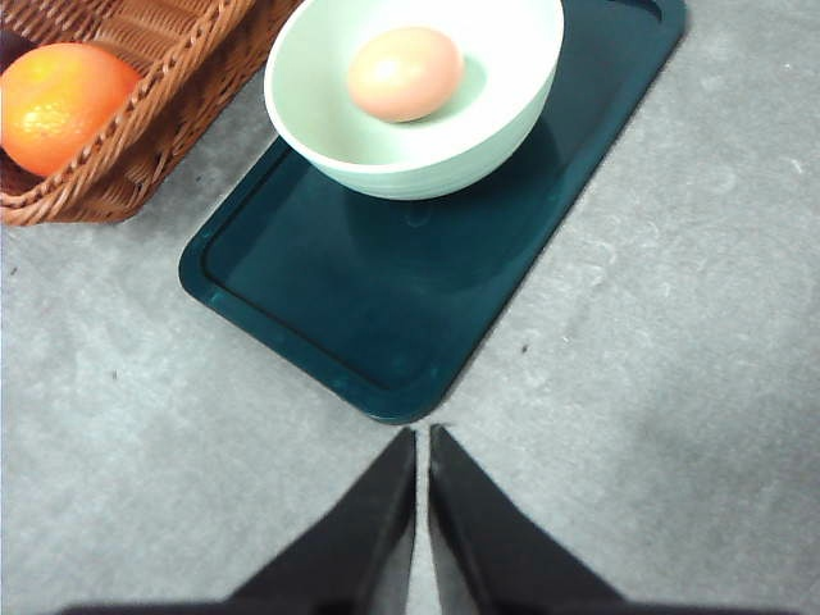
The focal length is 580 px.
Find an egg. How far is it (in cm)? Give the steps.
Pixel: (405, 73)
Endpoints: (347, 74), (461, 74)
Size in pixels = 461 - 347 = 114 px
Physical size ≈ 5.7 cm
Distance = focal length × physical size / size in pixels = 580 × 5.7 / 114 = 29.0 cm
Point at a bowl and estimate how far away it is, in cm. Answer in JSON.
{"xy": [508, 58], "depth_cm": 28.2}
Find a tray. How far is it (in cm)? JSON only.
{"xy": [374, 294], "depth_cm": 27.4}
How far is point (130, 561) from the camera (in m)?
0.25
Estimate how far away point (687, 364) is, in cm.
23.3
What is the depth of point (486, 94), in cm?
29.2
